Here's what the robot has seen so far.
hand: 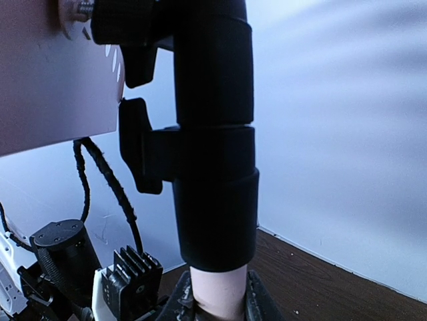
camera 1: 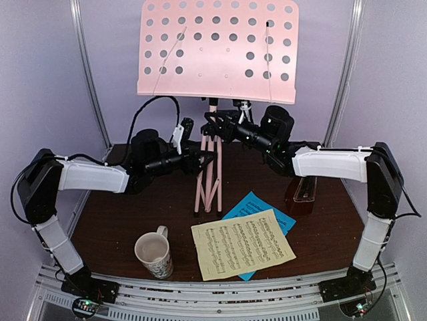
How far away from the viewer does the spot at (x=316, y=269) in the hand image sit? ~50.0 cm
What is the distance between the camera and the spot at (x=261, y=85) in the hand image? ~60.6 cm
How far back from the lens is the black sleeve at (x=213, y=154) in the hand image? ~5.5 cm
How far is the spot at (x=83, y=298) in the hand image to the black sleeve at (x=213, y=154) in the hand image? ~21.7 cm
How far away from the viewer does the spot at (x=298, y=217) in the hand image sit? ~61.0 cm
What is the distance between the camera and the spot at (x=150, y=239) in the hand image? ~66.7 cm
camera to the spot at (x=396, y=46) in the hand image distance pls ~26.2 cm
